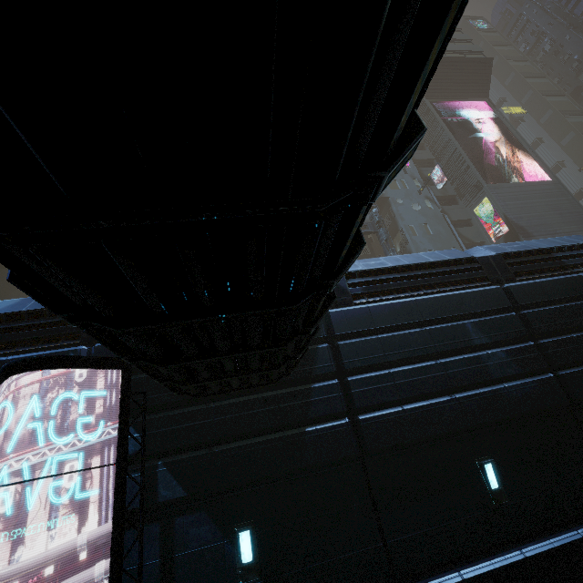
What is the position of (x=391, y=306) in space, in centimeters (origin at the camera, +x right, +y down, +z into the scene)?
(291, 44, 849)

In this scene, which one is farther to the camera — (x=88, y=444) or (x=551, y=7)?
(x=551, y=7)

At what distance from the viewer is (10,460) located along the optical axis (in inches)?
231

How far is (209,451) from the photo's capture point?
6316mm

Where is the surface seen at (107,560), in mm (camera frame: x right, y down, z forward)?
(-3451, 5061, 5480)

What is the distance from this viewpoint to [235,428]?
6.56 meters

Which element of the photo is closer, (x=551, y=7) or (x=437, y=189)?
(x=437, y=189)

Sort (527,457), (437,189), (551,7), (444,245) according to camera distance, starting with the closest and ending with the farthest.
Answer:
(527,457)
(444,245)
(437,189)
(551,7)

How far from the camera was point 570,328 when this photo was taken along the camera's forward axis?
29.0 ft

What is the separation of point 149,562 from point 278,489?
2.66m

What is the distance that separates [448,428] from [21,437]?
9.62 meters

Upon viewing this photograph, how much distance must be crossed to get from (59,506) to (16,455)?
139cm

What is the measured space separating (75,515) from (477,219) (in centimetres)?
3626

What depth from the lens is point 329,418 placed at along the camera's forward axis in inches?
279

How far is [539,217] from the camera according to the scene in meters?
27.7

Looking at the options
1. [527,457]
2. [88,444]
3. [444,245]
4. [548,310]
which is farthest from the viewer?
[444,245]

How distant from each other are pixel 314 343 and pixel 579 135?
65.1 m

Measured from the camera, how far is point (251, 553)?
5715 millimetres

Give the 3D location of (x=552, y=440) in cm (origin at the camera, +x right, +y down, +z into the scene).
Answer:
(662, 378, 739)

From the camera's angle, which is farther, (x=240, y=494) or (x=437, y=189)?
(x=437, y=189)

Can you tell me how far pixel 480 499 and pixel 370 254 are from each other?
2240cm

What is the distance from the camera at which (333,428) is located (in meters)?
6.78

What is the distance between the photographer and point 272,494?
6238mm
